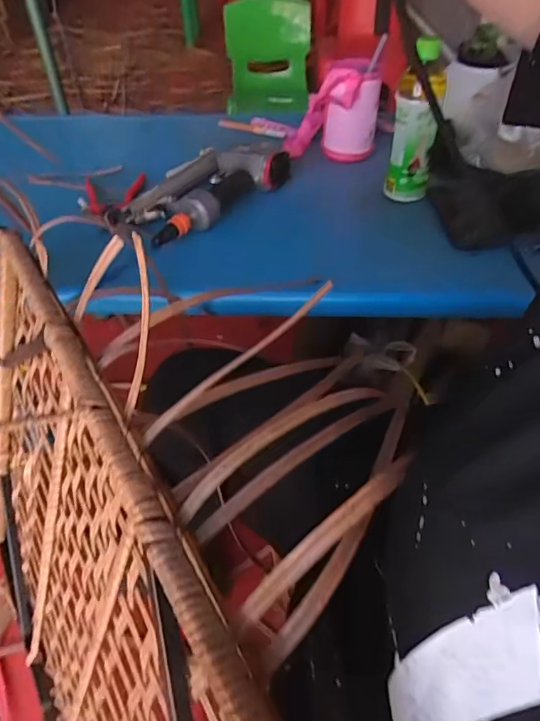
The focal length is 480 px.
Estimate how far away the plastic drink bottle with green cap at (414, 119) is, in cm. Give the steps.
Edges: (430, 35), (399, 203)
True size ~ 25.1 cm
Size in the image = sqrt((430 - 399)**2 + (203 - 35)**2) = 171 px
Distance = focal length * true size / size in the image = 480 * 25.1 / 171 = 70.5 cm
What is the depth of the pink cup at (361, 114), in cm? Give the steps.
Edges: (358, 59), (345, 162)
True size ~ 17.8 cm
Size in the image = sqrt((358 - 345)**2 + (162 - 59)**2) = 104 px
Distance = focal length * true size / size in the image = 480 * 17.8 / 104 = 82.2 cm
